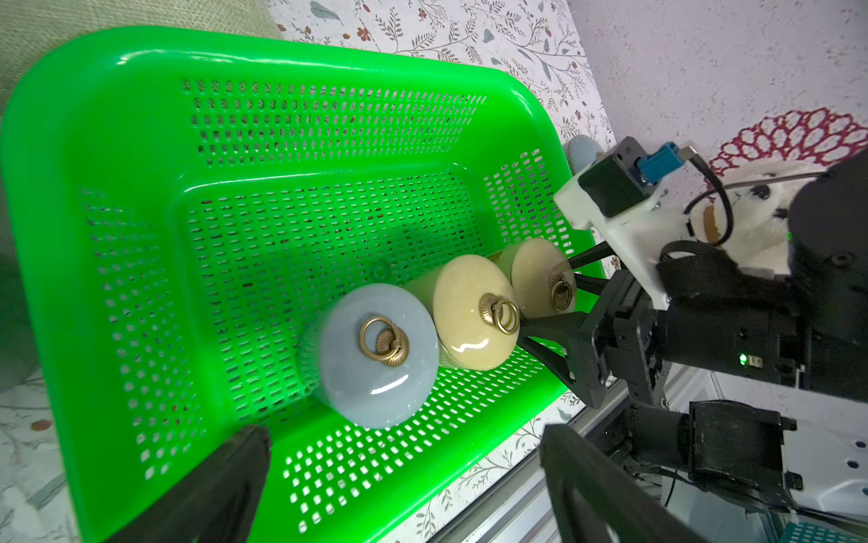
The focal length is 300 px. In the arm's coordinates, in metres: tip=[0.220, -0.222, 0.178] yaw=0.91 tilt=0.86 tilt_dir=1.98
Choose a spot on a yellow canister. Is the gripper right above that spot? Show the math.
Yellow canister: pixel (469, 320)
Spot straight below the gripper: (346, 406)
Offset right in the picture ≈ 0.081 m
Offset up in the picture ≈ 0.045 m
Picture right, in the arm's axes = (cos(yaw), sin(yaw)) = (cos(0.91), sin(0.91)) = (0.614, 0.790)
Picture up, in the arm's axes = (-sin(yaw), cos(yaw)) = (-0.790, 0.614)
Move = offset right * picture right + offset up * picture up = 0.081 * (0.614, 0.790) + 0.045 * (-0.790, 0.614) = (0.014, 0.092) m
Target = tip + move = (0.220, -0.222) + (0.014, 0.092) = (0.234, -0.130) m
Length of the move = sqrt(0.014^2 + 0.092^2) = 0.093 m
Lined up (within 0.02 m)? 0.093 >= 0.02, so no
